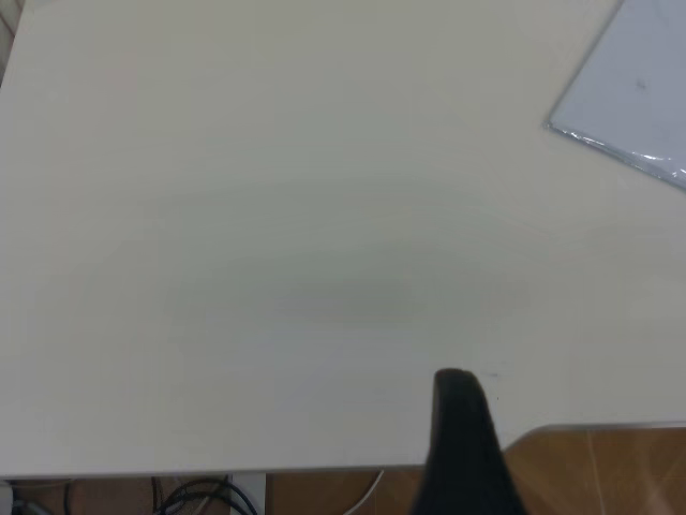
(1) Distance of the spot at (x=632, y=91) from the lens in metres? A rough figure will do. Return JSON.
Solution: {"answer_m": 0.58}
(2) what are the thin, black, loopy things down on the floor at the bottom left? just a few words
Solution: black cables
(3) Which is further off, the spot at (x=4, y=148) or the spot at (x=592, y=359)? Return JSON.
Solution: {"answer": "spot at (x=4, y=148)"}
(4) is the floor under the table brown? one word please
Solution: yes
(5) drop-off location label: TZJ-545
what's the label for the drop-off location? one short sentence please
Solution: the drop-off location label is TZJ-545.
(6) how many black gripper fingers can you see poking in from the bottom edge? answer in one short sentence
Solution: there's one black gripper finger showing.
